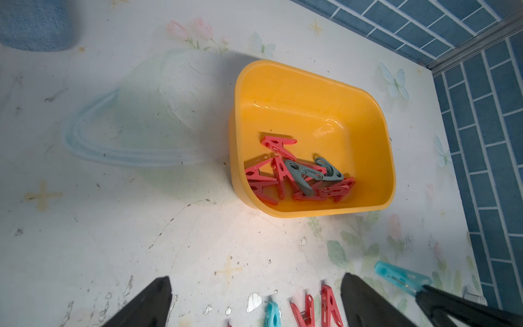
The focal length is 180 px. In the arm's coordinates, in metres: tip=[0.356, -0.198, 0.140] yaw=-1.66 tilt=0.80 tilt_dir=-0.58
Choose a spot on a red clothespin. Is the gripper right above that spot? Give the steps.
Red clothespin: pixel (273, 142)
Spot straight below the gripper: (206, 246)
Error right in the image ≈ 0.083 m
Error up in the image ≈ 0.126 m
Image right, in the arm's axes = (cos(yaw), sin(yaw)) = (cos(-1.66), sin(-1.66)) = (-0.089, -0.996)
Image up, in the arm's axes = (-sin(yaw), cos(yaw)) = (0.996, -0.089)
Move = error right * image right + error up * image up = 0.083 * (-0.089, -0.996) + 0.126 * (0.996, -0.089) = (0.118, -0.094) m
New position = tip + move = (0.356, -0.198) + (0.118, -0.094) = (0.474, -0.292) m
Distance to move = sqrt(0.118^2 + (-0.094)^2) = 0.151 m
Lined up (within 0.02 m)? 0.151 >= 0.02, so no
